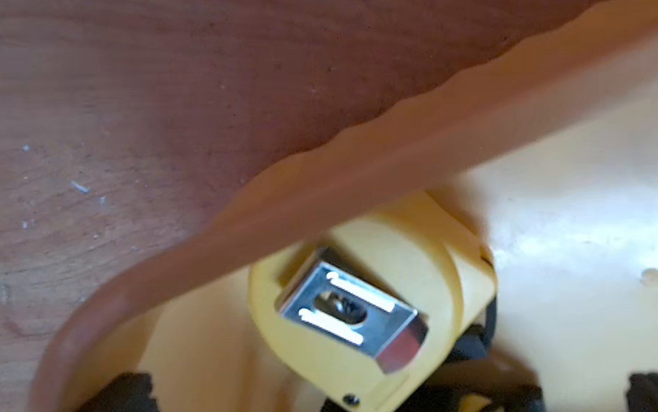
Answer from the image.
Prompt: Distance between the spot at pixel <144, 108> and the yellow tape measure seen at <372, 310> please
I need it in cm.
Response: I'd say 8.0 cm.

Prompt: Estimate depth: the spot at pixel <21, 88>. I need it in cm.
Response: I'd say 14.1 cm.

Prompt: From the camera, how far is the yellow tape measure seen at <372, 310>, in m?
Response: About 0.119 m from the camera.

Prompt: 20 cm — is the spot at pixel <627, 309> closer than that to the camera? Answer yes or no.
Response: yes

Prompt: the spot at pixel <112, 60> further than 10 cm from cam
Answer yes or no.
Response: yes

